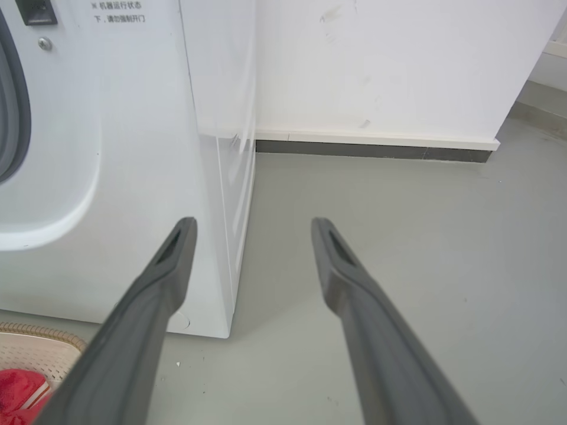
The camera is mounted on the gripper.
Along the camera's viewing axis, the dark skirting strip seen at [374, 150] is 88.2 centimeters out.
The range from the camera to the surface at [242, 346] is 48.5 centimeters.
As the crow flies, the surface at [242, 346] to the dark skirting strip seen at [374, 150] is 65.8 centimeters.
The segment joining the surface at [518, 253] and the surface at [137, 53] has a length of 79.7 centimeters.
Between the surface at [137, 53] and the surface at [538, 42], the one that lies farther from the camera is the surface at [538, 42].
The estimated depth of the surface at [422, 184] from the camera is 82.2 centimeters.
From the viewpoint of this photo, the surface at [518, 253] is 66.8 centimeters away.
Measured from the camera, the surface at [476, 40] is 68.3 centimeters away.
